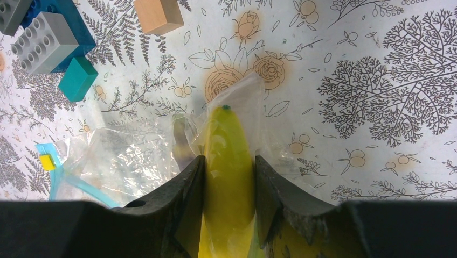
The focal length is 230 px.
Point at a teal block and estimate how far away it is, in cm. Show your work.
Location: (77, 78)
Edge pixels: (66, 72), (89, 86)
Size in pixels = sqrt((89 - 66)^2 + (86 - 72)^2) = 27 px
Actual size: about 2.8 cm
Depth = focal length * actual size / size in pixels = 230 * 2.8 / 27 = 23.9 cm
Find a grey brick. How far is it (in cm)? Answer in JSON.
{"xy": [46, 40], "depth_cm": 21.0}
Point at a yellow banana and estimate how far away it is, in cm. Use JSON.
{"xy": [228, 145], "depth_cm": 13.3}
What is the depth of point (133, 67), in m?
0.232
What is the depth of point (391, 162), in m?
0.173
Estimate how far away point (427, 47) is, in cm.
14.4
